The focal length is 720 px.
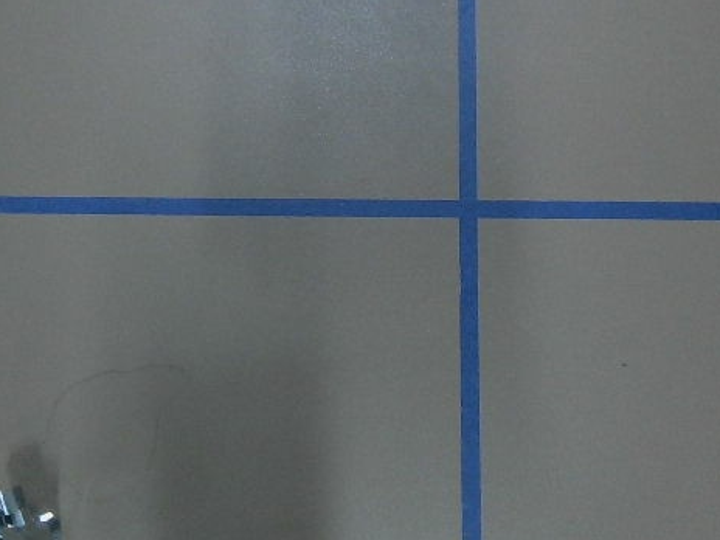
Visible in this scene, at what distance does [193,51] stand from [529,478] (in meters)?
0.304

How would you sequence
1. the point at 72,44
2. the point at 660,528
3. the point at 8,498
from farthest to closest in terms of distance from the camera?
the point at 72,44, the point at 660,528, the point at 8,498

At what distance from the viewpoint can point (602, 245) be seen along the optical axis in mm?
402

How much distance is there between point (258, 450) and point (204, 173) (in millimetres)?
157

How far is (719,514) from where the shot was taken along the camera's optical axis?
15.23 inches

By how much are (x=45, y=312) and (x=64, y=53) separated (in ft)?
0.505

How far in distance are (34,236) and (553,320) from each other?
0.965ft

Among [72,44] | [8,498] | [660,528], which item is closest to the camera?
[8,498]

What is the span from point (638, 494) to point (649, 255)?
0.126 metres

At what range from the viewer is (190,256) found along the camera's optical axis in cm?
39.9

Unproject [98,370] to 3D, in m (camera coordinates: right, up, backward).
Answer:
(-0.145, -0.055, -0.392)

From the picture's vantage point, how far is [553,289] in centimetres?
39.9

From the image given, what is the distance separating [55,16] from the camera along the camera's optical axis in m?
0.414

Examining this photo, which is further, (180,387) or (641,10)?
(641,10)

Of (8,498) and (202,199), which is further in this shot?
(202,199)

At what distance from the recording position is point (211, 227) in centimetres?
40.1

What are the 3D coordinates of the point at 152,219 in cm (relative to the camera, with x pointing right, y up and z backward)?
(-11.8, 2.9, -40.1)

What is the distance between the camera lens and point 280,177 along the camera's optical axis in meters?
0.404

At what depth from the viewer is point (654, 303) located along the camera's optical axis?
398mm

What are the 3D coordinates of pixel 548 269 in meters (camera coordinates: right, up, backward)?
(0.103, 0.001, -0.400)

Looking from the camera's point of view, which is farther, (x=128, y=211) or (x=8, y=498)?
(x=128, y=211)

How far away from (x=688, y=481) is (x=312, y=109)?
28.4 centimetres

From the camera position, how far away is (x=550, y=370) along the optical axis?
394 mm
